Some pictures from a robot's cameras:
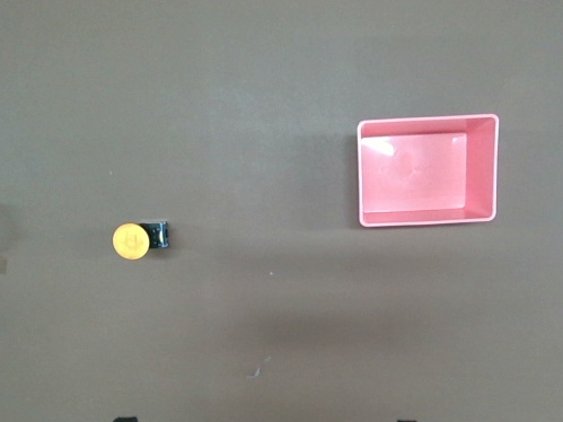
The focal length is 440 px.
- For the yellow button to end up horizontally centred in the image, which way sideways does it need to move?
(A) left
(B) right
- B
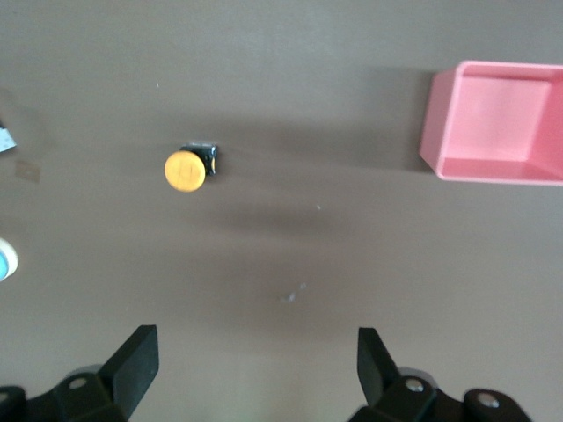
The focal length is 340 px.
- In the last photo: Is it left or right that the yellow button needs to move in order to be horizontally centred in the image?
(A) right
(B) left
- A
